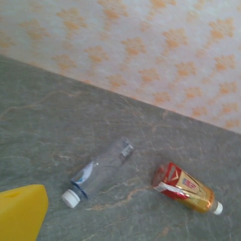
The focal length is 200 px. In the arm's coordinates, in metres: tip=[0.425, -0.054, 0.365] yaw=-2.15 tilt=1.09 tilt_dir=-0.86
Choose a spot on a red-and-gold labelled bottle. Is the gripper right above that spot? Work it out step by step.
Red-and-gold labelled bottle: pixel (185, 187)
Spot straight below the gripper: (57, 232)
Offset right in the picture ≈ 0.247 m
Offset up in the picture ≈ 0.095 m
Picture right, in the arm's axes = (cos(yaw), sin(yaw)) = (cos(-2.15), sin(-2.15)) = (-0.547, -0.837)
Picture up, in the arm's axes = (-sin(yaw), cos(yaw)) = (0.837, -0.547)
Move = offset right · picture right + offset up · picture up = 0.247 · (-0.547, -0.837) + 0.095 · (0.837, -0.547) = (-0.056, -0.259) m
Goal = tip + move = (0.425, -0.054) + (-0.056, -0.259) = (0.369, -0.313) m
Length of the move = √((-0.056)² + (-0.259)²) = 0.265 m
Lined up (within 0.02 m)? 0.265 ≥ 0.02, so no
